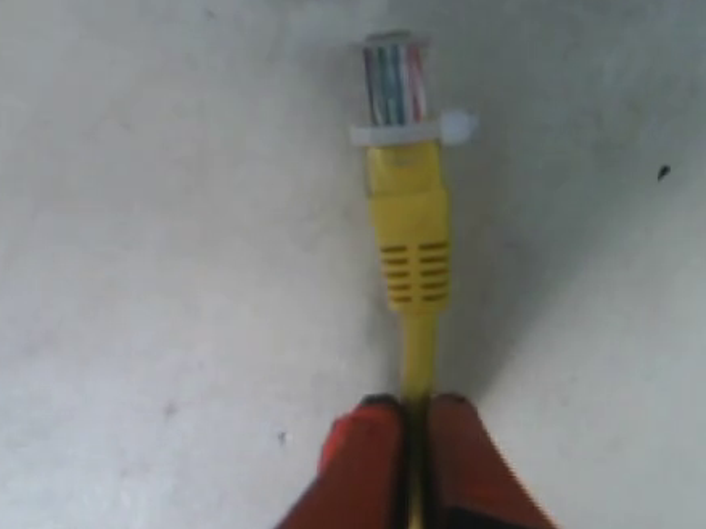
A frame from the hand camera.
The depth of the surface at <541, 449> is 138 millimetres.
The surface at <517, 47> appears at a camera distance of 118 millimetres.
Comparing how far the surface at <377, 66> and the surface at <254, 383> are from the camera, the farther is the surface at <254, 383>.
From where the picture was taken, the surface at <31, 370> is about 125 millimetres away.
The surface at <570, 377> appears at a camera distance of 134 millimetres.
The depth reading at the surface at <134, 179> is 119 millimetres.
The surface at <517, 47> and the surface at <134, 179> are 60 millimetres apart.
